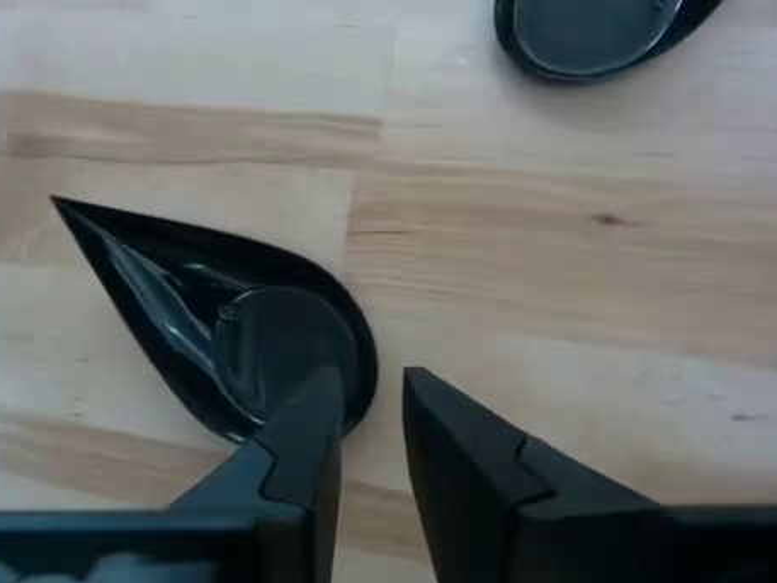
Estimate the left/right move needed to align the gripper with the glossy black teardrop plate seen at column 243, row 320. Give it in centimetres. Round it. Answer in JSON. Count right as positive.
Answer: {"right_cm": -3}
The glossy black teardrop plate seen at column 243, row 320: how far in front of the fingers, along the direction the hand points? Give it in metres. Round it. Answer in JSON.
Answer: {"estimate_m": 0.04}
